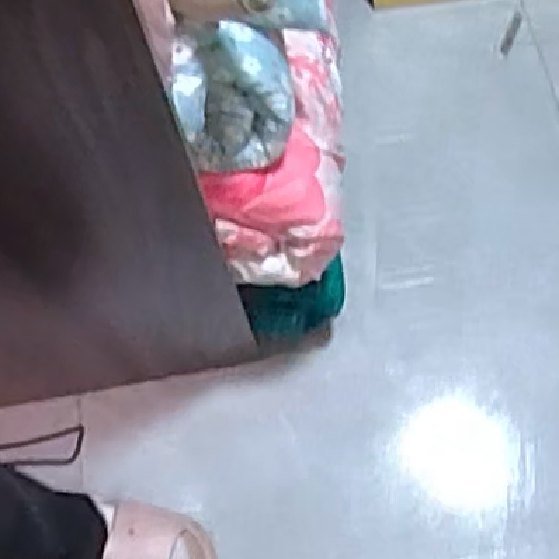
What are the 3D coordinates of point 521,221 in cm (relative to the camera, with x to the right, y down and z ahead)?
(37.8, -9.1, 125.7)

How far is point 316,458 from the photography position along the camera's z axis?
1.150 meters

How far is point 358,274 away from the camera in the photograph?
1250 millimetres

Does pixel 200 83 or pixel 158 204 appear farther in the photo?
pixel 158 204

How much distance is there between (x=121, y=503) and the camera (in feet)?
3.661

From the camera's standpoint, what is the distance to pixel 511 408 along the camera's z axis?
115.1 centimetres

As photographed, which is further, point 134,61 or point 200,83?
point 200,83

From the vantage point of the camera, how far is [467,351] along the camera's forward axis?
1.181 metres

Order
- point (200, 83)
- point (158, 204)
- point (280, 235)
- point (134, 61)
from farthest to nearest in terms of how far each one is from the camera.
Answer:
point (280, 235) > point (158, 204) > point (200, 83) > point (134, 61)

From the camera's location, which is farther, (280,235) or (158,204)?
(280,235)

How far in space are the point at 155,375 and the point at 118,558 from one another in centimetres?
24.5

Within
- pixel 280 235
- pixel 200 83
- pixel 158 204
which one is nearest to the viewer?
pixel 200 83

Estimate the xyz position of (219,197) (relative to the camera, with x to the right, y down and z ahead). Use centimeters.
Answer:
(-6.0, -8.7, 87.1)

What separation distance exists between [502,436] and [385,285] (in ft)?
0.893

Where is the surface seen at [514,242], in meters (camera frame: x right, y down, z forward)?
(0.362, -0.057, 1.243)

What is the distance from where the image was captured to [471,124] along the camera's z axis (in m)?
1.340

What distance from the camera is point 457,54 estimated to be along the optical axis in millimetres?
1376

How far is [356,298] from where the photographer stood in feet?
4.010

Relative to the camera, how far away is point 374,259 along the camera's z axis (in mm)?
1261

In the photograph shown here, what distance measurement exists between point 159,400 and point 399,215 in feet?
1.462

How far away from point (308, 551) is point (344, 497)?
0.261ft

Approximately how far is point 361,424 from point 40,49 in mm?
755

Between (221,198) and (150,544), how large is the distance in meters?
0.450
